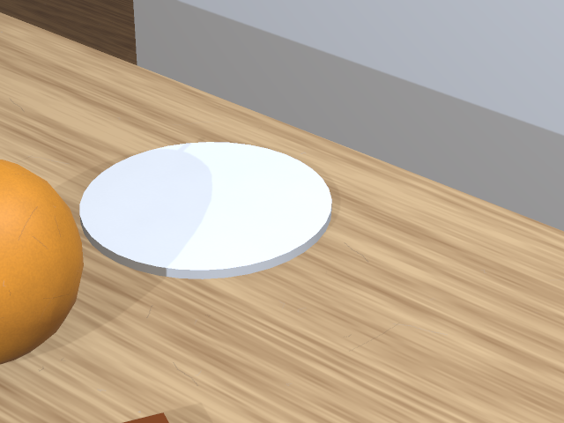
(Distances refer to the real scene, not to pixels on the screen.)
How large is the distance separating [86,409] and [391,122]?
627 mm

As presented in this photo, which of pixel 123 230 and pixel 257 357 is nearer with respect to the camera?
pixel 257 357

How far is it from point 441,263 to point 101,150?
167mm

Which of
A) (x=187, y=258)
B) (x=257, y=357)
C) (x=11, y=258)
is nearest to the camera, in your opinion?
(x=11, y=258)

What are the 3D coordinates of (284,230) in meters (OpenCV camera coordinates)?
(0.001, 0.007, 0.628)

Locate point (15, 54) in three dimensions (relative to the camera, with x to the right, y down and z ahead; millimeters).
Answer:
(-130, -76, 778)

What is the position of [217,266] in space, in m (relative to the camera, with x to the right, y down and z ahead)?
(-0.025, 0.021, 0.606)

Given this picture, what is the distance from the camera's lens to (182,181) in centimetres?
66.2

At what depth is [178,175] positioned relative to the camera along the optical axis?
666 millimetres

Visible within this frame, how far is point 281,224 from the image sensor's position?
632mm

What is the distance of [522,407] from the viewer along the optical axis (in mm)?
537

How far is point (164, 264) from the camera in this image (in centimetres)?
60.7

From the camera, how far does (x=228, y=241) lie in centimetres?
62.2

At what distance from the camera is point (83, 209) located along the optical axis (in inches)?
25.32

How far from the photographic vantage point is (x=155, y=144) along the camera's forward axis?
2.292ft

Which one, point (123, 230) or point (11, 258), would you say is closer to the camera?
point (11, 258)

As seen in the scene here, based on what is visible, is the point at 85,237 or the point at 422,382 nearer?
the point at 422,382

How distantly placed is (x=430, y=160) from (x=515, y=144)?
78mm

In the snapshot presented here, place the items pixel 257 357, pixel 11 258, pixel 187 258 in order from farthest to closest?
pixel 187 258, pixel 257 357, pixel 11 258

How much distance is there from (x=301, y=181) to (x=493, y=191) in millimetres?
458

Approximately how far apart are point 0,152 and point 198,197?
100 mm

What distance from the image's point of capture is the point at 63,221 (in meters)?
0.543

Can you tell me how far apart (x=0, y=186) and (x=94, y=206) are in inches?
4.48
